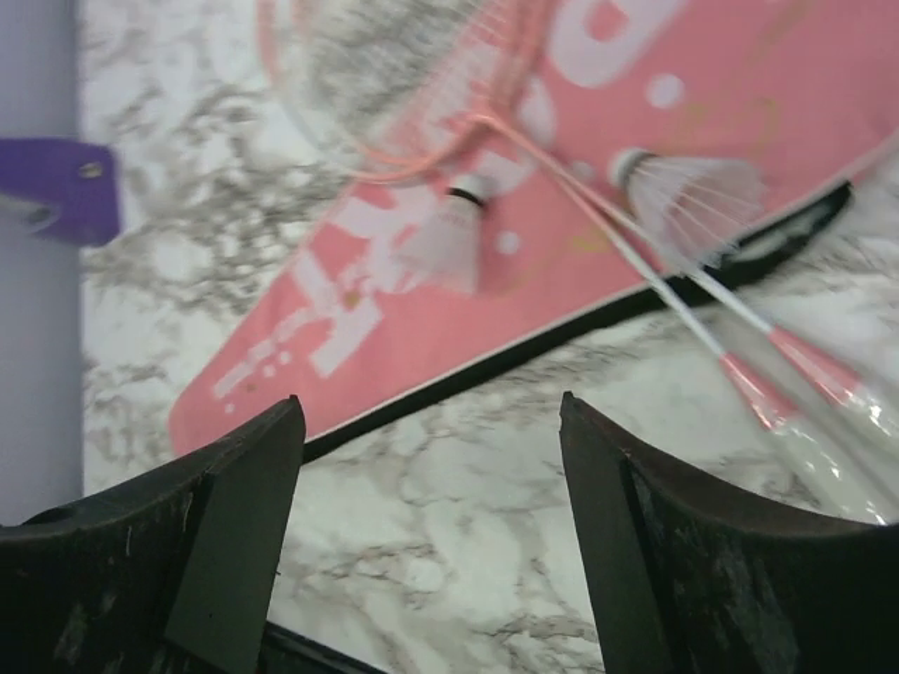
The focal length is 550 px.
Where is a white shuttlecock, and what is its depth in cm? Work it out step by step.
Location: (694, 204)
Edge pixels: (631, 203), (755, 217)
Apparent size = sqrt((755 - 631)^2 + (217 - 203)^2) = 125 px
Actual size: about 6.4 cm
Distance = focal length * actual size / apparent size = 550 * 6.4 / 125 = 28.2 cm
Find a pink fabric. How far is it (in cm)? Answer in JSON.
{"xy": [781, 84], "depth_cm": 28.3}
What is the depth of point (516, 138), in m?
0.346
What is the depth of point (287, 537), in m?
0.506
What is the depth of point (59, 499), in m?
0.711
